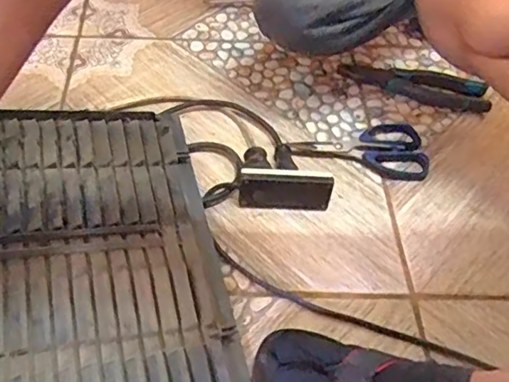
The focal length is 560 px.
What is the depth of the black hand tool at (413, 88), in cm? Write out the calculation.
Edges: (337, 69), (491, 101)
Real size parallel to the image plane: about 21.8 cm
Size in the image = sqrt((491 - 337)^2 + (101 - 69)^2) = 157 px
Depth = focal length * real size / size in the image = 560 * 21.8 / 157 = 77.8 cm
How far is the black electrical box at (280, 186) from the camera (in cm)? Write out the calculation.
Edges: (237, 187), (332, 192)
Real size parallel to the image plane: about 10.6 cm
Size in the image = sqrt((332 - 237)^2 + (192 - 187)^2) = 95 px
Depth = focal length * real size / size in the image = 560 * 10.6 / 95 = 62.5 cm
